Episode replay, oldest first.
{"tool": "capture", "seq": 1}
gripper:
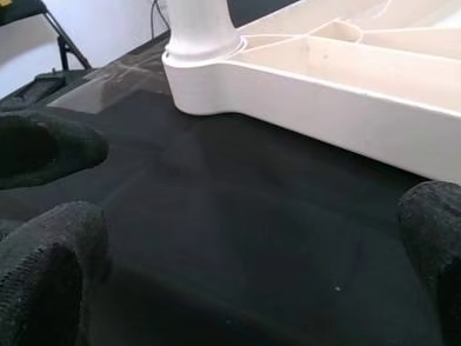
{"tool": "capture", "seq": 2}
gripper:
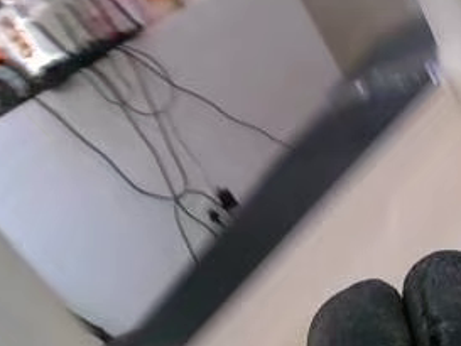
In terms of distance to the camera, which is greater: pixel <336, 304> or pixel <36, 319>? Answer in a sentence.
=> Pixel <36, 319> sits farther back.
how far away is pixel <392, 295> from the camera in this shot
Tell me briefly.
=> Estimated at 3in.
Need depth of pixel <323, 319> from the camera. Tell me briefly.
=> Around 3in.
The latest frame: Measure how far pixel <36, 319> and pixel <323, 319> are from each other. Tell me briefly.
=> Looks like 8in.
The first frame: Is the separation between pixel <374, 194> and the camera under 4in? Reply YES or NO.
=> NO
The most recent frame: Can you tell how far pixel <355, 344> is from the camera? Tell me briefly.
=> Approximately 3in.
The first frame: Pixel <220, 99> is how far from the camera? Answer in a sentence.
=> It's 12in away.
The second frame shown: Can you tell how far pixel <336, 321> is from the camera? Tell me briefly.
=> Somewhere near 3in.
